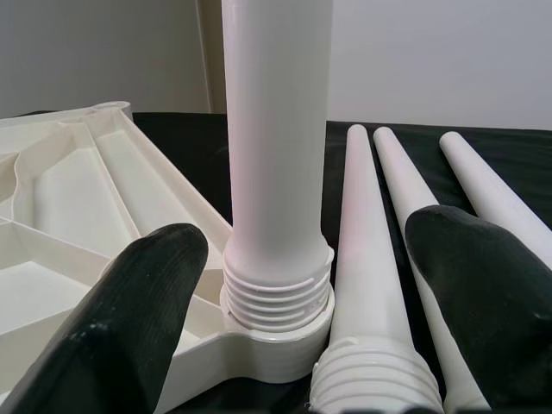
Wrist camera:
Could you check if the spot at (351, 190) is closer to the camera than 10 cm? no
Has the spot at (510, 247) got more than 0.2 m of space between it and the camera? no
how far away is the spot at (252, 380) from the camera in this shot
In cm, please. about 14.5 cm
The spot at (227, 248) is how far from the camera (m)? about 0.132 m
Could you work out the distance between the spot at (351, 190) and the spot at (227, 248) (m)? about 0.140 m
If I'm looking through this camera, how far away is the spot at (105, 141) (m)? about 0.423 m
